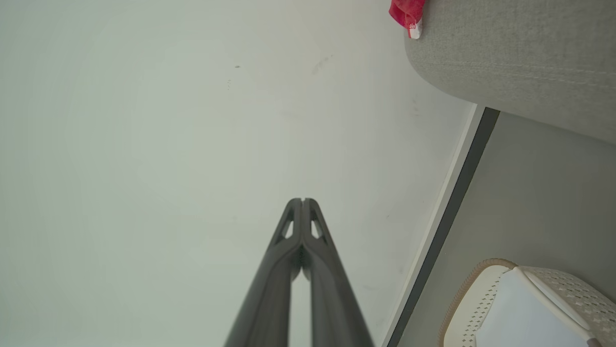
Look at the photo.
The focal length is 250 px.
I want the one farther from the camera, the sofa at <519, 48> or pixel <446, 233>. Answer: pixel <446, 233>
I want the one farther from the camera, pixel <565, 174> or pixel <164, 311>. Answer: pixel <164, 311>
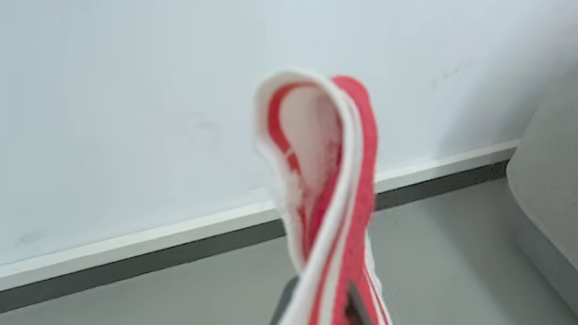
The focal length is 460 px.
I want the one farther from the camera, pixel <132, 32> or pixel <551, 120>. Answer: pixel <551, 120>
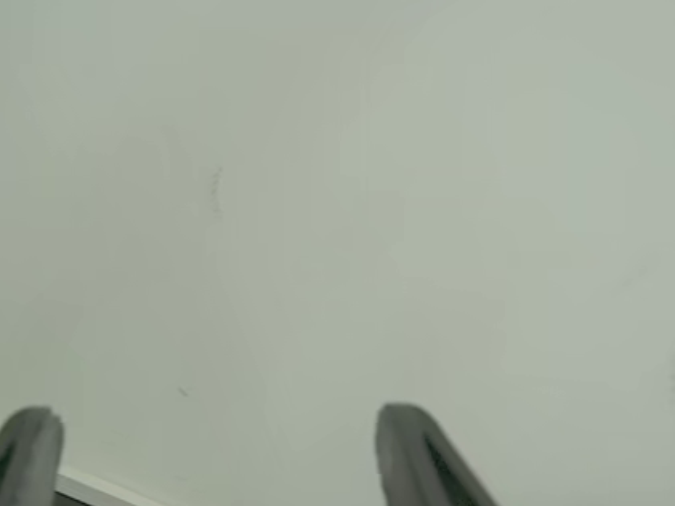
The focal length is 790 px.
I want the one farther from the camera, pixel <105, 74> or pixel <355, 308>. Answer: pixel <355, 308>
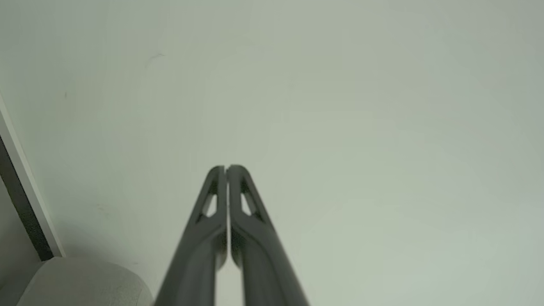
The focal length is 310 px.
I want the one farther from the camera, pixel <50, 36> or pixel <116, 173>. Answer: pixel <116, 173>
